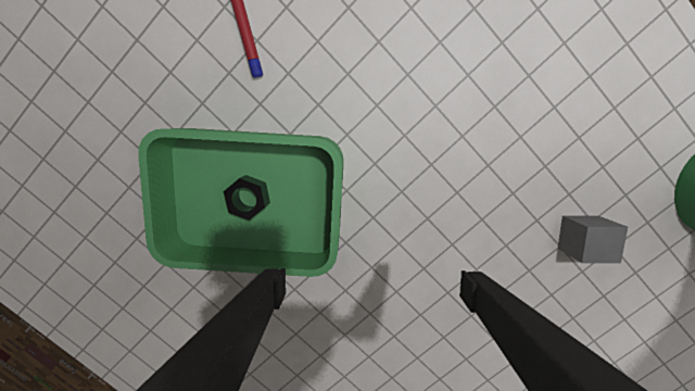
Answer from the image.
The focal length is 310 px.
(1) Find the depth of the nut at (236, 199). (Unit: inches) Just the number.
Solution: 10.6
(2) Find the depth of the tray at (224, 238). (Unit: inches) Just the number.
Solution: 11.2
(3) Find the depth of the cube at (592, 239). (Unit: inches) Just the number.
Solution: 9.8
(4) Find the depth of point (279, 255). (Unit: inches) Just the number.
Solution: 10.9
(5) Find the depth of point (624, 26). (Unit: inches) Just the number.
Solution: 9.6
(6) Find the depth of point (257, 268). (Unit: inches) Just the number.
Solution: 10.0
(7) What distance separates the cube at (592, 239) from the nut at (236, 199), in inches? Just the number.
Solution: 11.6
